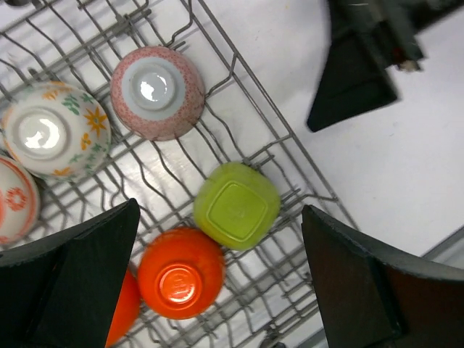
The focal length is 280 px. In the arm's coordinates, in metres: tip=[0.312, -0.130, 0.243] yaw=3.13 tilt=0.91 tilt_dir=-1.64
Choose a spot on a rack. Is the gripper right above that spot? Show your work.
Rack: at (71, 43)
Where the gripper would land: (216, 195)
Gap right in the picture ≈ -0.187 m
Gap up in the picture ≈ 0.191 m
Picture right, in the arm's axes = (cos(yaw), sin(yaw)) = (cos(3.13), sin(3.13)) = (-1.000, 0.012)
Picture up, in the arm's axes = (-sin(yaw), cos(yaw)) = (-0.012, -1.000)
Move = gap right · picture right + gap up · picture up = -0.187 · (-1.000, 0.012) + 0.191 · (-0.012, -1.000) = (0.185, -0.193) m
Goal = tip + move = (0.312, -0.130) + (0.185, -0.193) = (0.497, -0.323) m
Distance to move = √(0.185² + (-0.193)²) = 0.267 m
Lined up (within 0.02 m)? 0.267 ≥ 0.02, so no
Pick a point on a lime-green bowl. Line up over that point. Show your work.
Lime-green bowl: at (237, 202)
Where the gripper would land: (216, 195)
Gap right in the picture ≈ 0.024 m
Gap up in the picture ≈ -0.008 m
Picture right, in the arm's axes = (cos(yaw), sin(yaw)) = (cos(3.13), sin(3.13)) = (-1.000, 0.012)
Picture up, in the arm's axes = (-sin(yaw), cos(yaw)) = (-0.012, -1.000)
Move = gap right · picture right + gap up · picture up = 0.024 · (-1.000, 0.012) + (-0.008) · (-0.012, -1.000) = (-0.024, 0.008) m
Goal = tip + move = (0.312, -0.130) + (-0.024, 0.008) = (0.288, -0.122) m
Distance to move = √((-0.024)² + 0.008²) = 0.025 m
Lined up before the move (within 0.02 m)? 0.025 ≥ 0.02, so no
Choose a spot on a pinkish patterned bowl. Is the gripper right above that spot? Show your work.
Pinkish patterned bowl: at (156, 85)
Where the gripper would land: (216, 195)
Gap right in the picture ≈ -0.065 m
Gap up in the picture ≈ 0.118 m
Picture right, in the arm's axes = (cos(yaw), sin(yaw)) = (cos(3.13), sin(3.13)) = (-1.000, 0.012)
Picture up, in the arm's axes = (-sin(yaw), cos(yaw)) = (-0.012, -1.000)
Move = gap right · picture right + gap up · picture up = -0.065 · (-1.000, 0.012) + 0.118 · (-0.012, -1.000) = (0.064, -0.119) m
Goal = tip + move = (0.312, -0.130) + (0.064, -0.119) = (0.376, -0.249) m
Distance to move = √(0.064² + (-0.119)²) = 0.135 m
Lined up (within 0.02 m)? 0.135 ≥ 0.02, so no
